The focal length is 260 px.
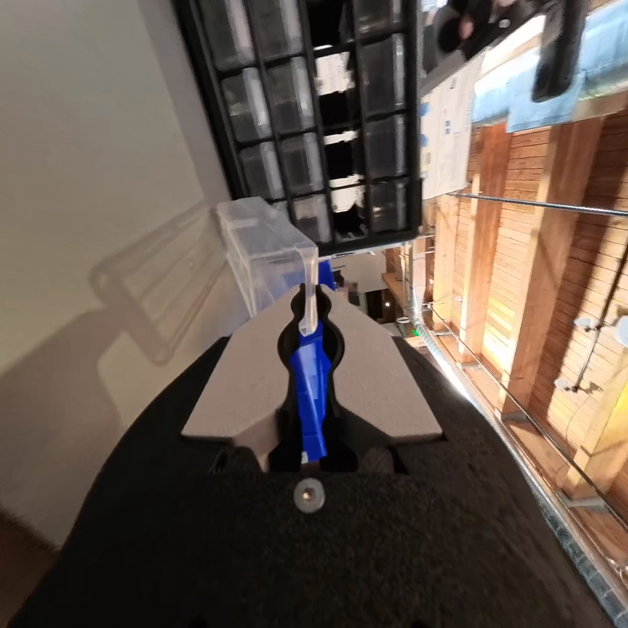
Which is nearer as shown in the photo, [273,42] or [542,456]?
[273,42]

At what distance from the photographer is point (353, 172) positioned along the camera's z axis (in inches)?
11.82

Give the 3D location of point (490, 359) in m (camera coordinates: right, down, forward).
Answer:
(3.251, 0.848, 4.863)

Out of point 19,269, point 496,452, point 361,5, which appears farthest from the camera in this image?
point 361,5

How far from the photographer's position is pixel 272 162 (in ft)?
0.94

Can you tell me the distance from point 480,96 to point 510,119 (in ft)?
1.96

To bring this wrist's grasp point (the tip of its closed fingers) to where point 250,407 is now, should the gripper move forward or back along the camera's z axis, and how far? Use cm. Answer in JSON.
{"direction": "back", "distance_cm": 8.2}

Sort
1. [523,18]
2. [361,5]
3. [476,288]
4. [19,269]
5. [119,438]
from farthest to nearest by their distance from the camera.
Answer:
1. [476,288]
2. [523,18]
3. [361,5]
4. [119,438]
5. [19,269]

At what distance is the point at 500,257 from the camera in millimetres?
4155

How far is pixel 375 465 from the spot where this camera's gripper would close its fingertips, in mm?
107

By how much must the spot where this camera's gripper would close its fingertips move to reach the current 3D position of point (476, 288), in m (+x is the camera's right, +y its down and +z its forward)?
(2.804, -0.429, 4.404)

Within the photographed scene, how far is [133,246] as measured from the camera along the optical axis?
0.433ft

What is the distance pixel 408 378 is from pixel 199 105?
312 mm

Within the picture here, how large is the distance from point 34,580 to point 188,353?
0.342 feet

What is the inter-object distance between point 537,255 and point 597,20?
195.9 centimetres

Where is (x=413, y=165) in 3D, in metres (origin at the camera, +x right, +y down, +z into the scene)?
(0.106, -0.159, 0.282)

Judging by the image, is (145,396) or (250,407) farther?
(145,396)

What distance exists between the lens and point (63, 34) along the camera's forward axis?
11.2cm

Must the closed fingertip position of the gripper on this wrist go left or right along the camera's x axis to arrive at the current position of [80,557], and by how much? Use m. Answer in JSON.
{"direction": "left", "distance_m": 0.039}

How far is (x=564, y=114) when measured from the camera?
1.87m

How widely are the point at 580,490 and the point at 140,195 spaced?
4671 mm

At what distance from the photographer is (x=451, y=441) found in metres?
0.06

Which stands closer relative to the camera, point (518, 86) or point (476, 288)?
point (518, 86)

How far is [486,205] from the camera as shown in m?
3.95

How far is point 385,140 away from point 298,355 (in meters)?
0.25

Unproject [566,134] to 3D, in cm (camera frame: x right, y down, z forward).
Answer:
(236.8, -168.3, 247.2)

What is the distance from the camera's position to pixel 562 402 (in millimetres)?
3420
